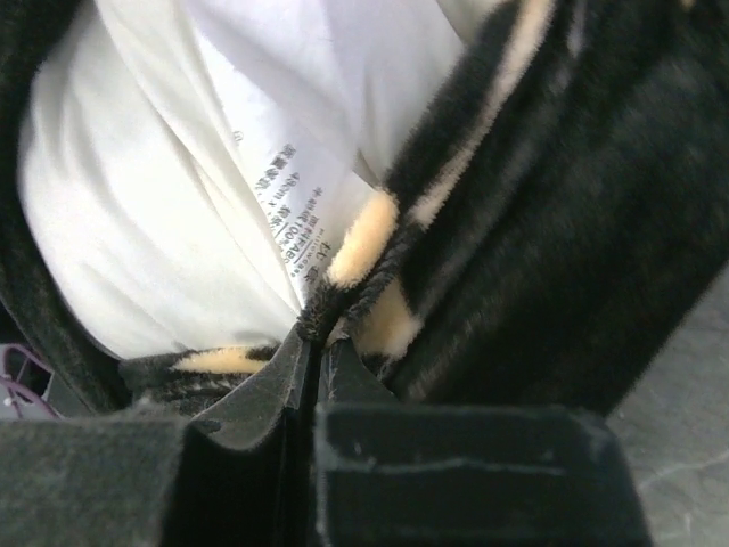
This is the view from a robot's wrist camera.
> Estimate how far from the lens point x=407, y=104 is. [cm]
About 14.1 cm.
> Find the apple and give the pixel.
Not in view.
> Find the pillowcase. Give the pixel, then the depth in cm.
x=592, y=205, 14.1 cm
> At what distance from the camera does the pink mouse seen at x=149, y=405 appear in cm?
Pink mouse not visible.
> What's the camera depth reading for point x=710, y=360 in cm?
About 28.9 cm.
